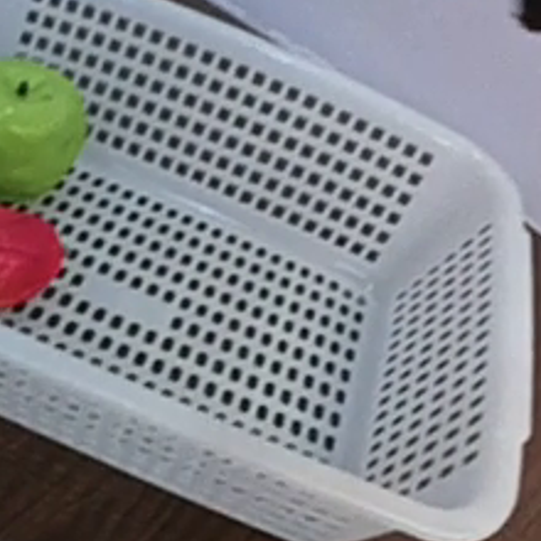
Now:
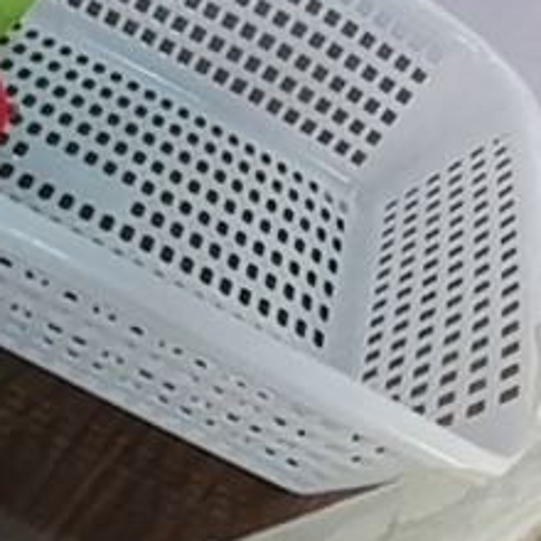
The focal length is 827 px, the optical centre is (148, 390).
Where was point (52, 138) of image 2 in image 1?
[103, 269]
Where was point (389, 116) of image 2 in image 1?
[394, 217]
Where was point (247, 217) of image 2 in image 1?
[272, 320]
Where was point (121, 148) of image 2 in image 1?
[162, 271]
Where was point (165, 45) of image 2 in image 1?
[197, 174]
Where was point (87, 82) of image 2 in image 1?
[132, 215]
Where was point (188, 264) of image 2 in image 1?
[219, 366]
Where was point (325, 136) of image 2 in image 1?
[341, 240]
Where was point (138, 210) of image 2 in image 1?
[177, 323]
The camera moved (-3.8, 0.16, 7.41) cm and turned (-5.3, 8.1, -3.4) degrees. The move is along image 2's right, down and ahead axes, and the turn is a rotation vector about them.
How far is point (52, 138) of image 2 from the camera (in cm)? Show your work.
In image 1: (103, 269)
Lens distortion: too large to triangulate
Depth by eye ≈ 35.7 cm
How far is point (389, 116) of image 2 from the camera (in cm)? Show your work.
In image 1: (394, 217)
Lens distortion: too large to triangulate
Depth by eye ≈ 39.8 cm
